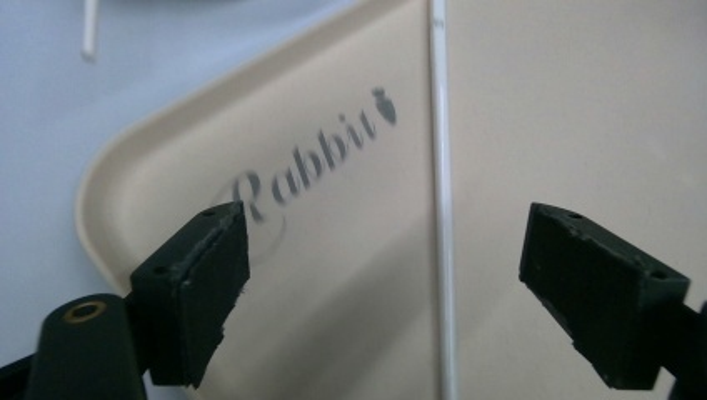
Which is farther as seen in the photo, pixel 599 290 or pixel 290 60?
pixel 290 60

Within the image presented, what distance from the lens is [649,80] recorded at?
201mm

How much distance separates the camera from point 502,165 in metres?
0.166

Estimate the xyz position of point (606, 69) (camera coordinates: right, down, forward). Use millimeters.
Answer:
(141, -73, 200)

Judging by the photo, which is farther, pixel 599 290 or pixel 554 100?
pixel 554 100

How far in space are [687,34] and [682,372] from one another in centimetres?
25.5

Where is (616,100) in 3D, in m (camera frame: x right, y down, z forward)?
(0.140, -0.053, 0.191)

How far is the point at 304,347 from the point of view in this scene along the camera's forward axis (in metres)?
0.126

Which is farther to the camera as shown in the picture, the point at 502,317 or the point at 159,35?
the point at 159,35

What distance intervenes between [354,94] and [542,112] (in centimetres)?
9.6

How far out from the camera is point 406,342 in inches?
5.16

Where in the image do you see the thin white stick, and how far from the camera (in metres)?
(442, 217), 0.152 metres

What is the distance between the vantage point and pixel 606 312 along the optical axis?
2.79 inches

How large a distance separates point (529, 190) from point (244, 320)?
0.132 metres

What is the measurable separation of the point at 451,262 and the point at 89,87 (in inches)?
6.81

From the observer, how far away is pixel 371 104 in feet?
0.559

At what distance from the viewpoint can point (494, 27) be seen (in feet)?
0.662

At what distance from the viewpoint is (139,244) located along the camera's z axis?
13.2 centimetres
